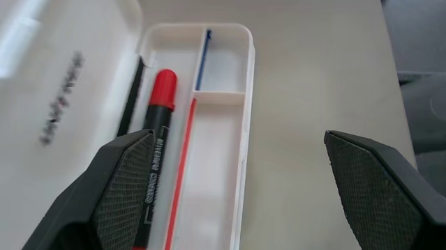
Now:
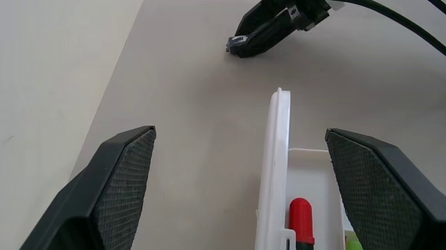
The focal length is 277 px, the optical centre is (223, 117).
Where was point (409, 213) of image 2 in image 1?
on the gripper
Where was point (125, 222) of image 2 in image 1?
on the gripper
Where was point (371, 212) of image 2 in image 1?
on the gripper
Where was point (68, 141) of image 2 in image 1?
out of view
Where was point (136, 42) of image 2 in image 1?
out of view
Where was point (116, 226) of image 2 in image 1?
on the gripper
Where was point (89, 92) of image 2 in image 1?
out of view
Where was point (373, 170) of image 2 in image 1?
on the gripper
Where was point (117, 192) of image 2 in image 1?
on the gripper
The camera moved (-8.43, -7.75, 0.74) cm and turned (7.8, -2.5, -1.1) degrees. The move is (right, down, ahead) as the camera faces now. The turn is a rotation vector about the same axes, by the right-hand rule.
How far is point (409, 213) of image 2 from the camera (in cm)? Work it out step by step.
In image 1: it moves with the camera, so can't triangulate
Estimated depth ≈ 6.0 cm
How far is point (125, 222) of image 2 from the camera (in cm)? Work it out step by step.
In image 1: it moves with the camera, so can't triangulate
Estimated depth ≈ 7.1 cm
